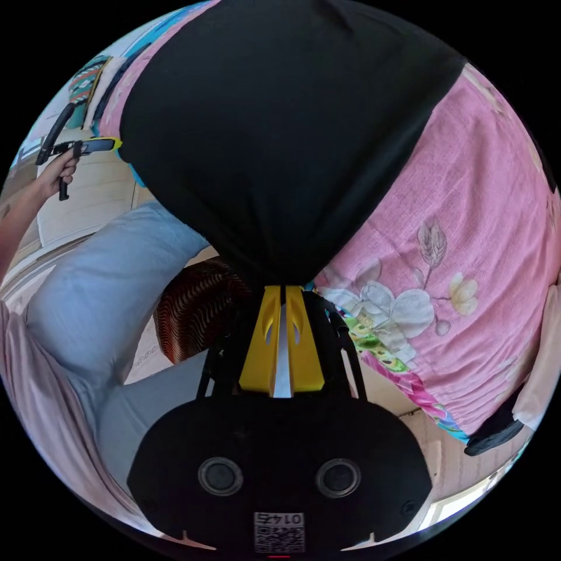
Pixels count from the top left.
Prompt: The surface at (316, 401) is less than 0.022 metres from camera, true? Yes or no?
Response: No.

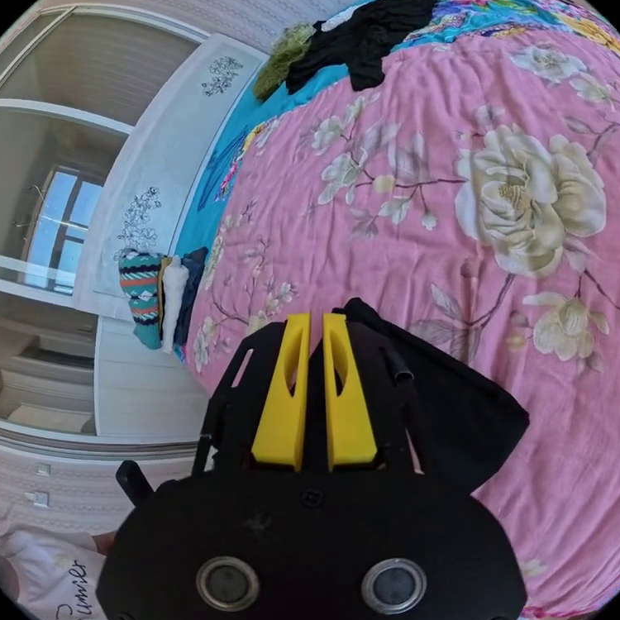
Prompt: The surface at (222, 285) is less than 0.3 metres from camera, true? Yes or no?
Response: No.

